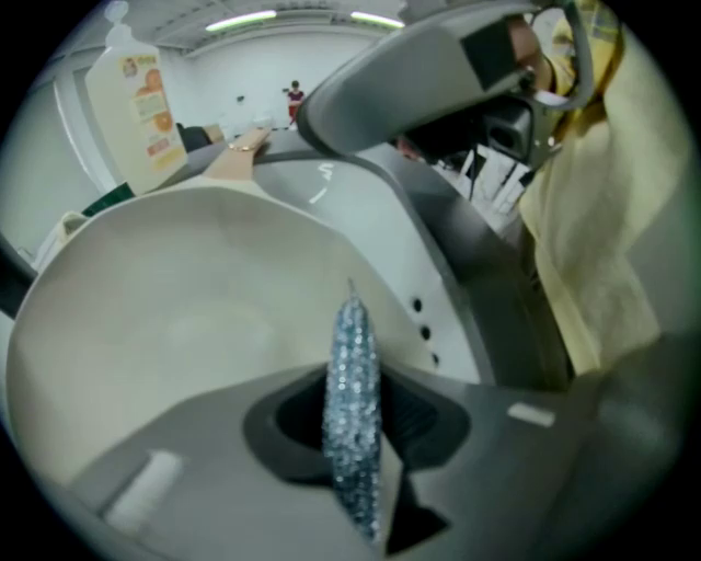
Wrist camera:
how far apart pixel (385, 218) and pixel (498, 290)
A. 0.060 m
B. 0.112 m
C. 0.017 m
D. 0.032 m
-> B. 0.112 m
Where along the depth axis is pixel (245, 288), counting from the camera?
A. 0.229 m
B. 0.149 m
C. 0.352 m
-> B. 0.149 m
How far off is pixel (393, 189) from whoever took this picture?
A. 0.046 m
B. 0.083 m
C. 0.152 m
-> C. 0.152 m
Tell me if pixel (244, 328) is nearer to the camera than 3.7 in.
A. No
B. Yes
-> A. No
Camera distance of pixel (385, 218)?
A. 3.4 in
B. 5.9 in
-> B. 5.9 in
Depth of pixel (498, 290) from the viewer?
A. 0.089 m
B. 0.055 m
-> A. 0.089 m
